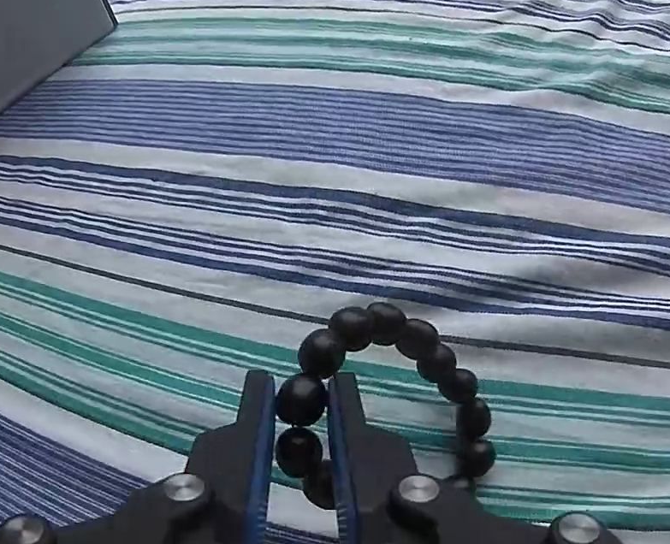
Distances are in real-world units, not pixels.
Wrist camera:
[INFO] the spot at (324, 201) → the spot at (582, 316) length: 114 millimetres
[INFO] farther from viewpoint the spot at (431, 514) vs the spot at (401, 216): the spot at (401, 216)
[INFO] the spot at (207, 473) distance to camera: 84 millimetres
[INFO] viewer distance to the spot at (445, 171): 221 millimetres
